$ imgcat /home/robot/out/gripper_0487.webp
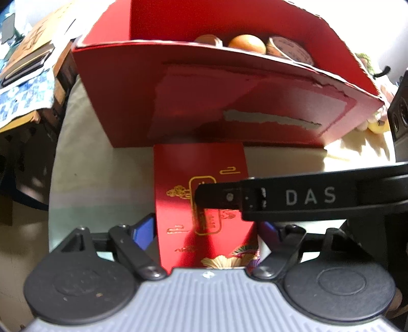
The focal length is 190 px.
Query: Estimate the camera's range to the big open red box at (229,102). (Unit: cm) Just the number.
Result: 13.7
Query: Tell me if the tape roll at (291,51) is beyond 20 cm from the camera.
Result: yep
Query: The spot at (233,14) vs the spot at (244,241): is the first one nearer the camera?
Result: nope
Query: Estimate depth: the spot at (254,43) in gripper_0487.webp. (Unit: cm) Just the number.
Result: 22.0
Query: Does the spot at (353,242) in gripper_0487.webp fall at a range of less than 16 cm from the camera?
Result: yep
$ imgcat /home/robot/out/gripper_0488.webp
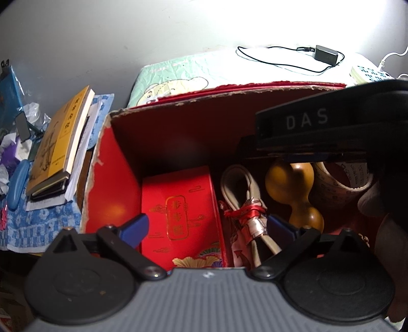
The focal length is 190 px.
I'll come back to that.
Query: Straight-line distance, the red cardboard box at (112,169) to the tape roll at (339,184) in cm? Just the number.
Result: 22.2
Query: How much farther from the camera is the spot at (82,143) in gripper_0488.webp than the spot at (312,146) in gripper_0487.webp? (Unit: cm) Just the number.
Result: 9.8
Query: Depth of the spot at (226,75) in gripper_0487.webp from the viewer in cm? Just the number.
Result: 11.0
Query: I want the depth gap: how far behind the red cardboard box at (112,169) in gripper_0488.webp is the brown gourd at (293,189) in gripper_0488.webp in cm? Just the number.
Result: 3.3
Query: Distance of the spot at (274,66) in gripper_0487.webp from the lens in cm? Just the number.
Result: 10.3
